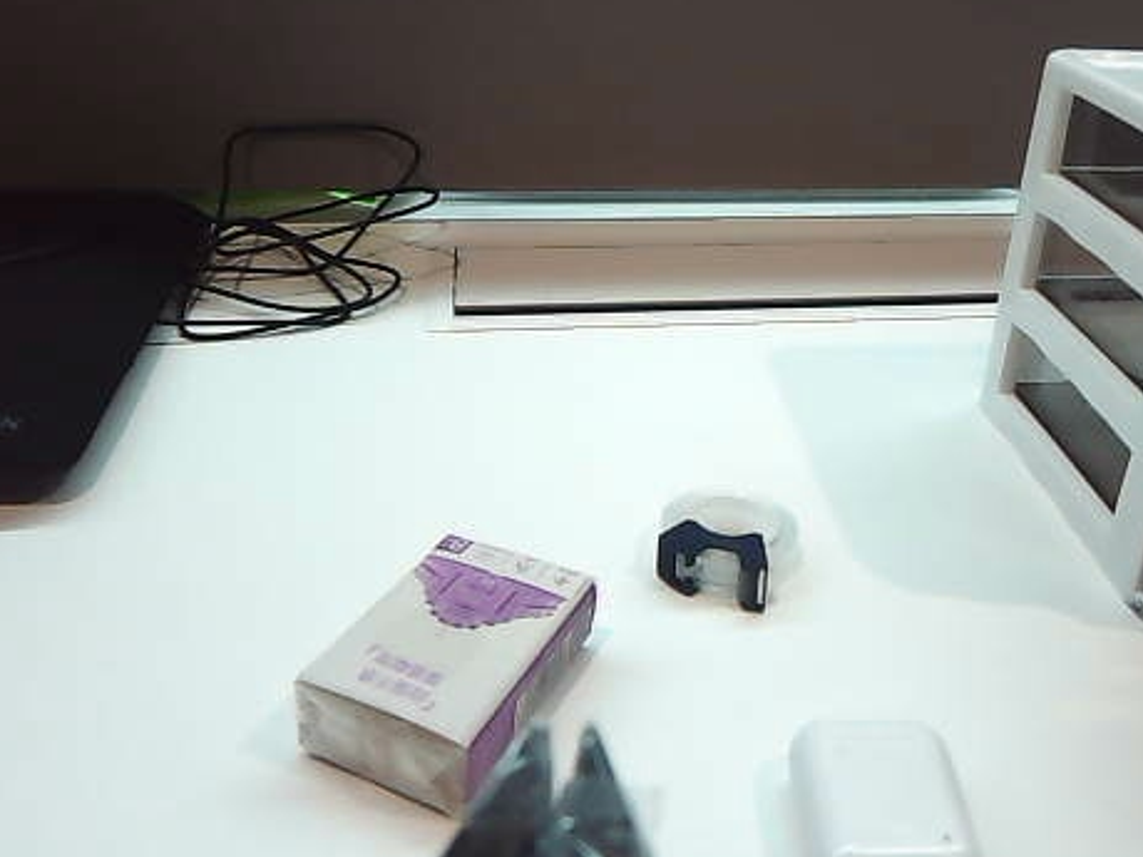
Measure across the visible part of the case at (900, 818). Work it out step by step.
Actual span ≈ 4.5 cm
Endpoints: (791, 818), (970, 818)
Span in pixels = 970 − 791 = 179 px
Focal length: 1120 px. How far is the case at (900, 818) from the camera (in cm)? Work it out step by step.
Distance = focal length × actual span ÷ span in pixels = 1120 × 4.5 ÷ 179 = 28.2 cm
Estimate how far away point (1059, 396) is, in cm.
45.9
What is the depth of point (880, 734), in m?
0.302
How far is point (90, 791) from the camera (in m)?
0.297
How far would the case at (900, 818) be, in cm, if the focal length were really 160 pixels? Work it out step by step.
Distance = focal length × actual span ÷ span in pixels = 160 × 4.5 ÷ 179 = 4.0 cm
